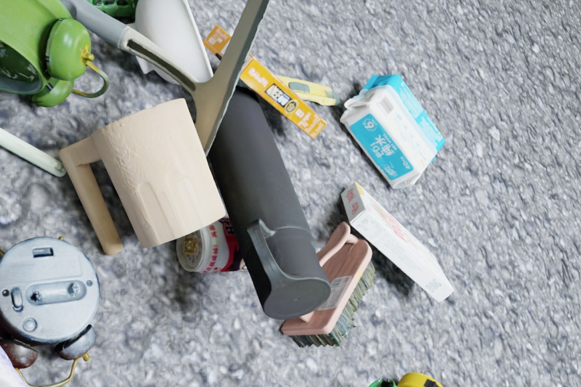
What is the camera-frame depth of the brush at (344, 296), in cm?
65.8
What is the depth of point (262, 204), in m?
0.53
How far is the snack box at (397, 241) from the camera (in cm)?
73.4
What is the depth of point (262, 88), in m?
0.64
